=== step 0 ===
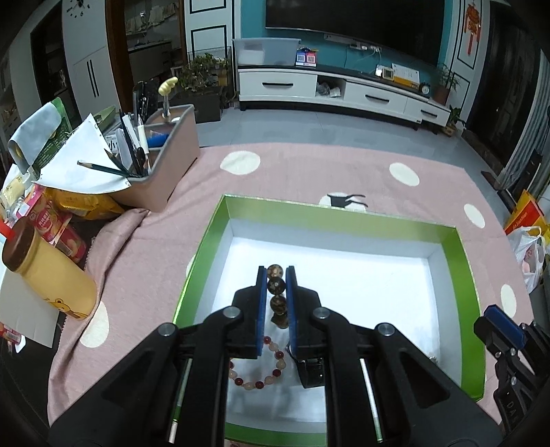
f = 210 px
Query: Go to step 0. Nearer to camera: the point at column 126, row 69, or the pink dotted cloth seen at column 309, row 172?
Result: Between the point at column 126, row 69 and the pink dotted cloth seen at column 309, row 172, the one more in the foreground is the pink dotted cloth seen at column 309, row 172.
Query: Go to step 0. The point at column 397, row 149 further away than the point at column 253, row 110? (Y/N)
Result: N
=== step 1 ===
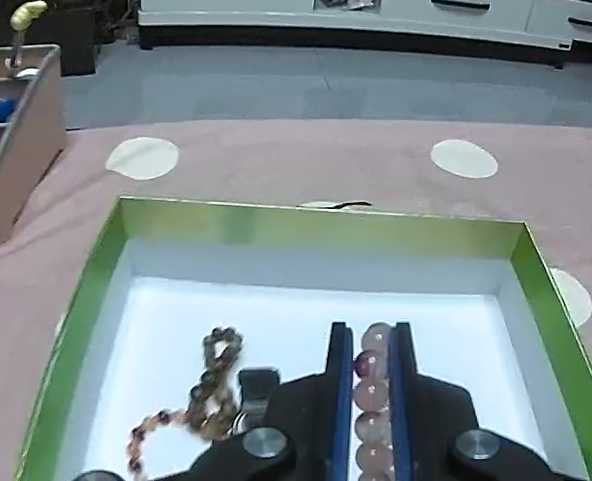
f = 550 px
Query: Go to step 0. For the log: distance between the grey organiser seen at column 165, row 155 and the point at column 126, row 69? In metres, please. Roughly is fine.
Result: From the grey organiser seen at column 165, row 155 to the point at column 126, row 69 it is 2.48 meters.
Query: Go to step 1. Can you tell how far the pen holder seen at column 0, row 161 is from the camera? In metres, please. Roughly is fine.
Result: Seen from the camera, the pen holder seen at column 0, row 161 lies at a depth of 0.38 meters.
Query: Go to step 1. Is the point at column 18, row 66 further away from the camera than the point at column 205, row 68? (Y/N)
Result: N
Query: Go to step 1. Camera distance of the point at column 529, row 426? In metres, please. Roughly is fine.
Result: The distance between the lens and the point at column 529, row 426 is 0.30 meters.
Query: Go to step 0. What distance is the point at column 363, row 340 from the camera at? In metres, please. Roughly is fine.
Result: Relative to the camera, the point at column 363, row 340 sits at a depth of 0.07 meters.
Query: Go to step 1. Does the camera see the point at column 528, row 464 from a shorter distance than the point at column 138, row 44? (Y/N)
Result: Y
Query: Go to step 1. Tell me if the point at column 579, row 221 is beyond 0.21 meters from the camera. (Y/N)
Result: Y
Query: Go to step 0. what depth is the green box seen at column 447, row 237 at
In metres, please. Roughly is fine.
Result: The photo places the green box seen at column 447, row 237 at a depth of 0.20 meters.
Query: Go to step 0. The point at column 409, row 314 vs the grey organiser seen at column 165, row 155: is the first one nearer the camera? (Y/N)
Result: Y
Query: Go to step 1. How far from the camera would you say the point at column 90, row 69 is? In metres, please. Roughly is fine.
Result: The distance from the camera to the point at column 90, row 69 is 1.62 meters.
